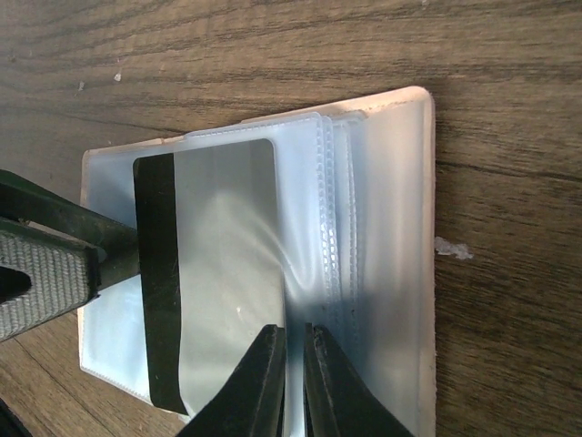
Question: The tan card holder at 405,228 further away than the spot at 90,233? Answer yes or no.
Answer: no

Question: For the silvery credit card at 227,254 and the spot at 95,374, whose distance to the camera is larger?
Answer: spot at 95,374

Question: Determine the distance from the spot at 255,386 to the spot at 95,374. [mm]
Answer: 136

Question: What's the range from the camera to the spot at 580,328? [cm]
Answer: 7.1

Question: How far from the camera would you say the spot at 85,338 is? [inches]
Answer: 6.5

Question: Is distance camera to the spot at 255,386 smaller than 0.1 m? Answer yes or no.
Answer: yes

